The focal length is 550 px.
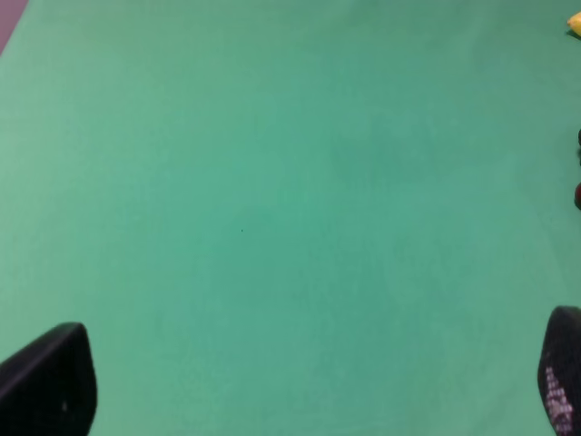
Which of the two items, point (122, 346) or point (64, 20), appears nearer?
point (122, 346)

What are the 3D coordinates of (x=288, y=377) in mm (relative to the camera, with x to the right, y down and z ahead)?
(-1, 103, 351)

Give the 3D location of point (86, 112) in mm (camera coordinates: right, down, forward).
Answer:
(-164, -83, 448)

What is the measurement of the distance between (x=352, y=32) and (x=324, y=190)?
182mm

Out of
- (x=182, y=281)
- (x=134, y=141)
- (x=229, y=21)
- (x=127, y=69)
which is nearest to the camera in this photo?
(x=182, y=281)

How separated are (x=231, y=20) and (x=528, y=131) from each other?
0.28m

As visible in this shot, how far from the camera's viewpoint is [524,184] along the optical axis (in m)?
0.45

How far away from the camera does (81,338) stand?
0.359 ft

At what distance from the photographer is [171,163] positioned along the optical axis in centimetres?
42.9

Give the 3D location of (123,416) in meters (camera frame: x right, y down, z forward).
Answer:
(-0.099, 0.119, 0.331)

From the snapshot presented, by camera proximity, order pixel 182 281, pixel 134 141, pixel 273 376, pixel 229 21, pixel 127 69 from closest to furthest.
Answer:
pixel 273 376
pixel 182 281
pixel 134 141
pixel 127 69
pixel 229 21

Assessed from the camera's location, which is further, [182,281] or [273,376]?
[182,281]

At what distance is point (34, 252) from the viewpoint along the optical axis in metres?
0.38

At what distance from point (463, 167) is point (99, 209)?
0.28 meters

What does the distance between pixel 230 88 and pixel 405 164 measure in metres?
0.16

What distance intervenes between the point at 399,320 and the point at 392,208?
0.294 ft

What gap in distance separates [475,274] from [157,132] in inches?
10.50

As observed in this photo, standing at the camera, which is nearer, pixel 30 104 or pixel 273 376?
pixel 273 376

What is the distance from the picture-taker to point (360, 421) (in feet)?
1.12

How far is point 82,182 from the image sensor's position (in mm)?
413

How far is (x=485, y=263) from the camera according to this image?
15.94 inches

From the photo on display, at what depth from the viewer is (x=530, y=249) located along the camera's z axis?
41.4 cm

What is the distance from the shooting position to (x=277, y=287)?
0.38m
